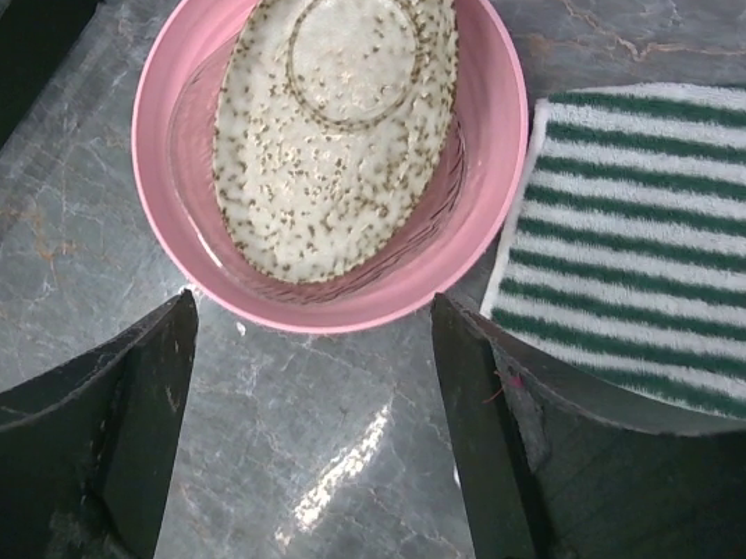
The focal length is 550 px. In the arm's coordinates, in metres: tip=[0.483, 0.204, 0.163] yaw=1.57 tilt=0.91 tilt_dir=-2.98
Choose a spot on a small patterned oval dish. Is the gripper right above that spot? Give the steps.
Small patterned oval dish: at (337, 99)
Where the gripper would land: (366, 282)
Offset right in the image ≈ -0.012 m
Offset up in the image ≈ 0.089 m
Image right, in the arm's axes = (cos(yaw), sin(yaw)) = (cos(1.57), sin(1.57)) = (0.001, 1.000)
Image up, in the arm's axes = (-sin(yaw), cos(yaw)) = (-1.000, 0.001)
Move = offset right · image right + offset up · image up = -0.012 · (0.001, 1.000) + 0.089 · (-1.000, 0.001) = (-0.089, -0.012) m
Target = tip + move = (0.483, 0.204) + (-0.089, -0.012) = (0.394, 0.192) m
Length of the move = √((-0.089)² + (-0.012)²) = 0.090 m
Lined up (within 0.02 m)? 0.090 ≥ 0.02, so no
